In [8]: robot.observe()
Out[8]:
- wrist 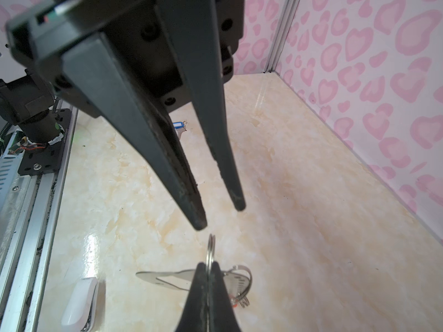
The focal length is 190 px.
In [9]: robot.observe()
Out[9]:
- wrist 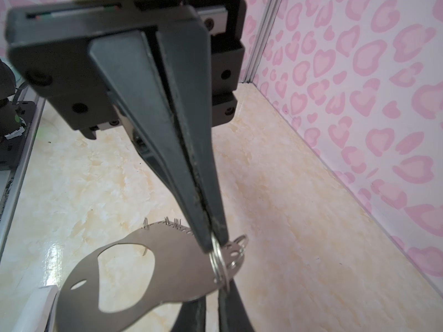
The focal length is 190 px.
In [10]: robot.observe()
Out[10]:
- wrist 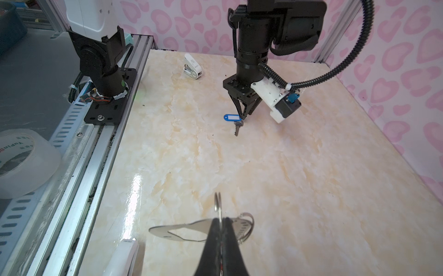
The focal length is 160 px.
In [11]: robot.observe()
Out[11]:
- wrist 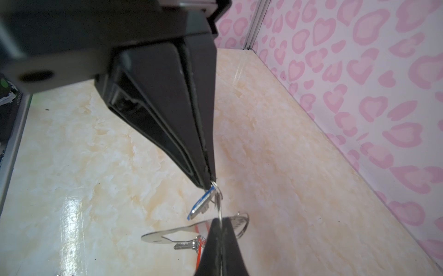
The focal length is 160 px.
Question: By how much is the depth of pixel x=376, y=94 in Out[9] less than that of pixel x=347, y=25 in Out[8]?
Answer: 7.2 cm.

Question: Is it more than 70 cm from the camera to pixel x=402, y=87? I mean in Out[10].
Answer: No.

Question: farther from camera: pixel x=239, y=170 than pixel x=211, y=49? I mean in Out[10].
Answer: No.

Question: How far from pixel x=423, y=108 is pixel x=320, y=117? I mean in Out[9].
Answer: 22.2 cm.

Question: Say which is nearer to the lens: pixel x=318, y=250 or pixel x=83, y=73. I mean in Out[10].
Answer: Pixel x=318, y=250.

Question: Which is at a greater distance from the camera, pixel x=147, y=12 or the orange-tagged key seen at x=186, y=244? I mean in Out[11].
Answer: The orange-tagged key seen at x=186, y=244.

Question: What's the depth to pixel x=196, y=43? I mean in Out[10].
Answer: 62.7 cm.

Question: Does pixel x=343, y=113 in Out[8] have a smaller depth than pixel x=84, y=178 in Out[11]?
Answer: No.

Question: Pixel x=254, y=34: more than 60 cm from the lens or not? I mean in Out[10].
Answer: No.

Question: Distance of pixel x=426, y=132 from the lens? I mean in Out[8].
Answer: 43.1 cm.

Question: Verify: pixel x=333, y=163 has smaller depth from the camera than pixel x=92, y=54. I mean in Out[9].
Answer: No.

